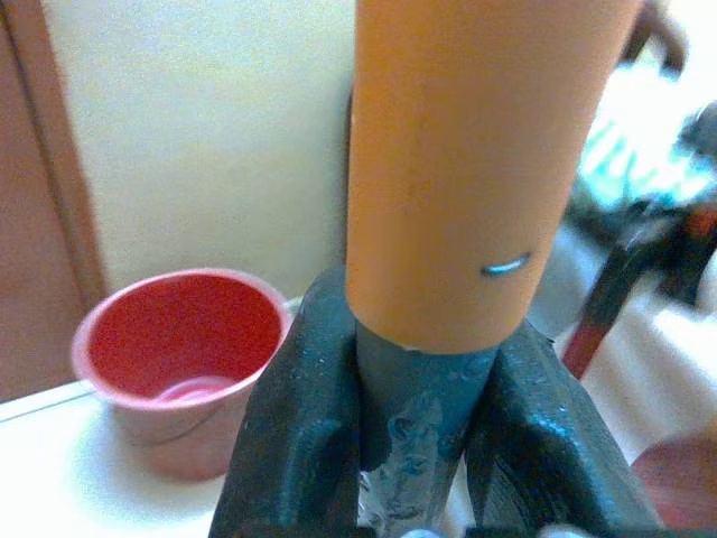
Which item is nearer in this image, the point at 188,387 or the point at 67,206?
the point at 67,206

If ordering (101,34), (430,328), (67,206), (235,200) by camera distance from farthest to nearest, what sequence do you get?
1. (235,200)
2. (67,206)
3. (101,34)
4. (430,328)

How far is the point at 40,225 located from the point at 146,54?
0.296 m

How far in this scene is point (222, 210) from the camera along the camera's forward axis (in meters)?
0.819

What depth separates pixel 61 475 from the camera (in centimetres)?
76.5

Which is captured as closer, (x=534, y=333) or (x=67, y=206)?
(x=534, y=333)

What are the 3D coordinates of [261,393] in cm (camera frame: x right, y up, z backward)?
(-1.4, -1.7, -6.3)

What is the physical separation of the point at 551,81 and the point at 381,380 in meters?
0.041

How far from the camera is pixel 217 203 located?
0.806 meters

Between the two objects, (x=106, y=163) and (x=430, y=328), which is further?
(x=106, y=163)

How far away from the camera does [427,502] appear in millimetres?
82

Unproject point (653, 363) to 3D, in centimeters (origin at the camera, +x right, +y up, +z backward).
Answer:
(33.3, -10.8, -51.7)

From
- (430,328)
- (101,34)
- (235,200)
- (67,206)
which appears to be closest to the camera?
(430,328)

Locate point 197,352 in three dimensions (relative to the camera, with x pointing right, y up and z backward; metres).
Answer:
(-0.311, -0.158, -0.864)

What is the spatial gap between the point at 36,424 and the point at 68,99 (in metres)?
0.586

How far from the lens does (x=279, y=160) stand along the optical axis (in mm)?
819

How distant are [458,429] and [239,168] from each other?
77.5 centimetres

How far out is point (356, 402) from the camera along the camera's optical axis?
0.065 metres

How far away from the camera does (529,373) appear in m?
0.064

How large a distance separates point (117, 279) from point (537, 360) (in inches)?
33.74

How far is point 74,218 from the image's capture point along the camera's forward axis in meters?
0.684

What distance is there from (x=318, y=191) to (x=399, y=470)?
870 millimetres

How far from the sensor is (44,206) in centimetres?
64.9
